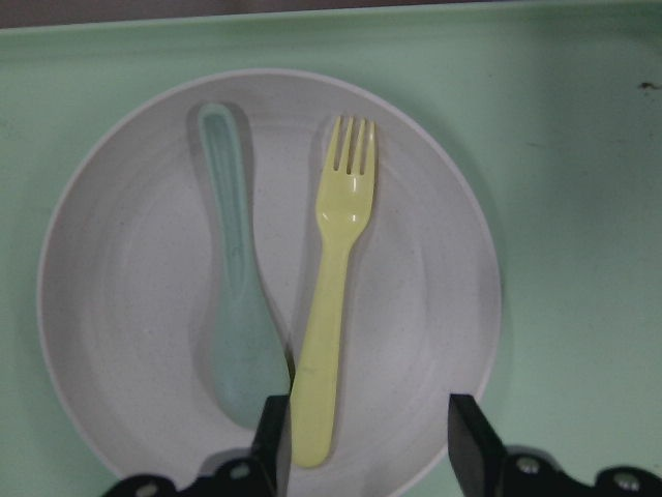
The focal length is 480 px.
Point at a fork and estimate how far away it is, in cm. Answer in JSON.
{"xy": [343, 206], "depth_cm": 22.5}
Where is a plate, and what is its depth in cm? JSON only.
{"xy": [129, 273], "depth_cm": 23.1}
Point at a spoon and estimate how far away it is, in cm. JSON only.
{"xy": [249, 364], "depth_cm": 23.0}
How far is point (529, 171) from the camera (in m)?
0.233
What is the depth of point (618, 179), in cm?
23.2
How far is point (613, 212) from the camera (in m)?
0.232
